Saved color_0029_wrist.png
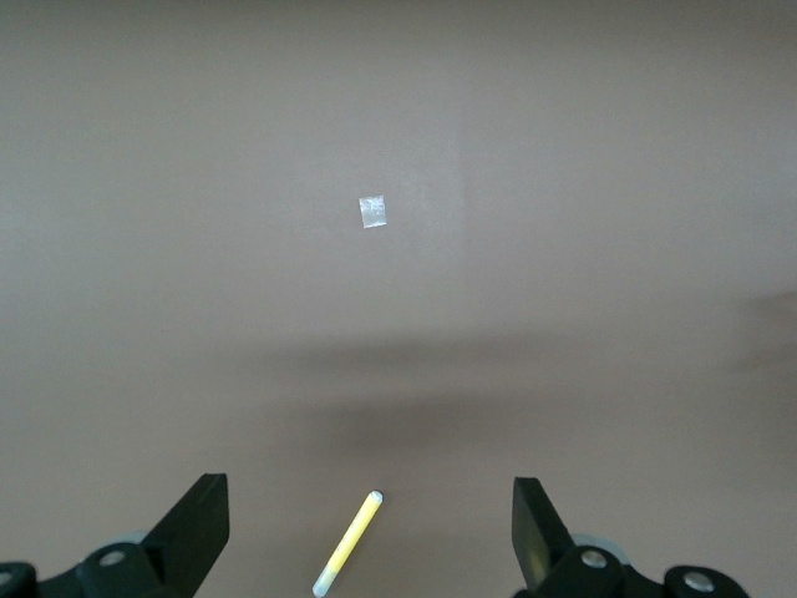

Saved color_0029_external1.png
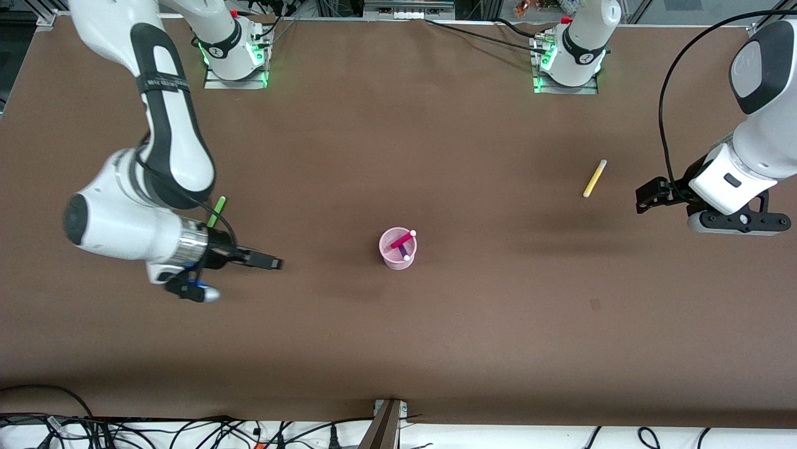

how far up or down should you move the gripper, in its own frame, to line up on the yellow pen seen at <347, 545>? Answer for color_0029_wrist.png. down by 8.9 in
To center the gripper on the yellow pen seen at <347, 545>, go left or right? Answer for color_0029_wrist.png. left
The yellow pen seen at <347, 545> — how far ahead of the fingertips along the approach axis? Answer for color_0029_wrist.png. approximately 13.1 in
